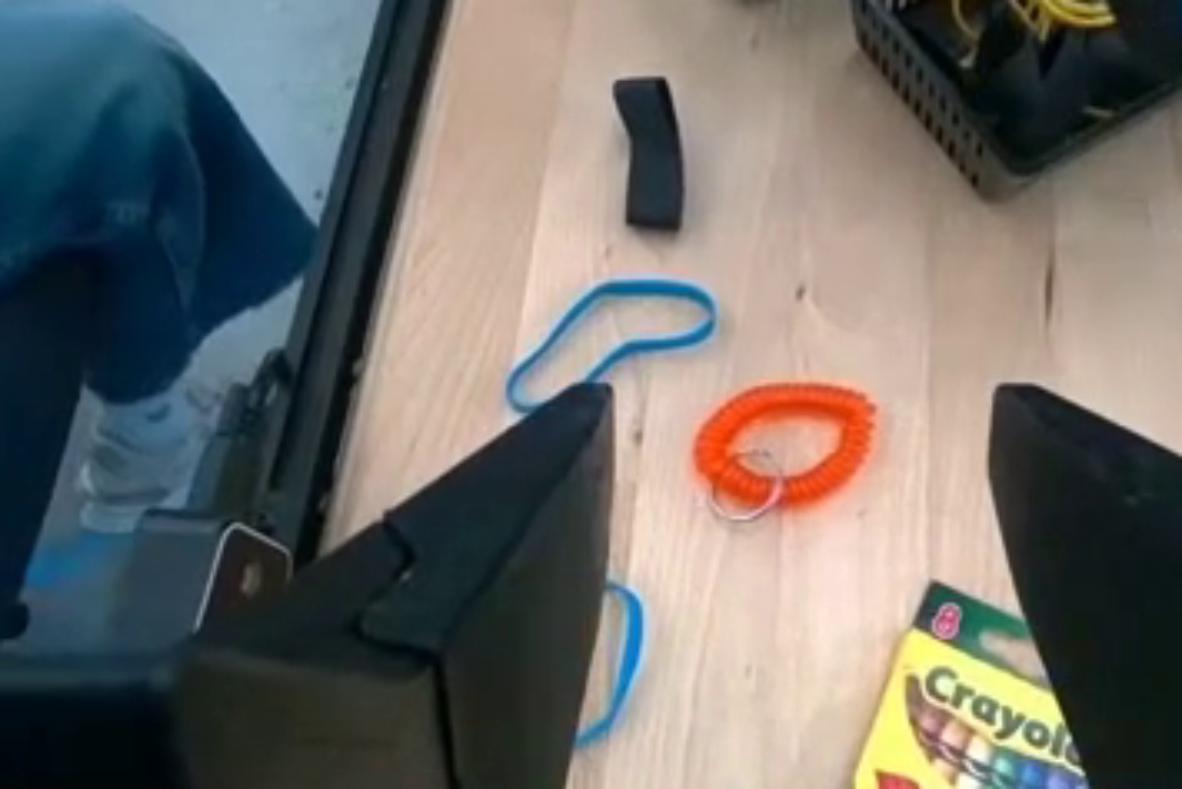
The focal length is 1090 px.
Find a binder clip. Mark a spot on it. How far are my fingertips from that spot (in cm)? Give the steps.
Where the fingertips would meet: pixel (819, 431), depth ~ 10.9 cm
Binder clip: pixel (647, 148), depth ~ 39.4 cm
Forward = object depth - fingertip depth = 39.4 - 10.9 = 28.5 cm
Right of the fingertips ~ -3.5 cm
Down from the fingertips ~ -5.4 cm
Distance = sqrt(forward**2 + right**2 + down**2) = sqrt(28.5**2 + (-3.5)**2 + (-5.4)**2) = 29.2 cm
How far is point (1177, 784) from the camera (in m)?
0.074
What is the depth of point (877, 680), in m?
0.325
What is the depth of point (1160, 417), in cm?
36.3
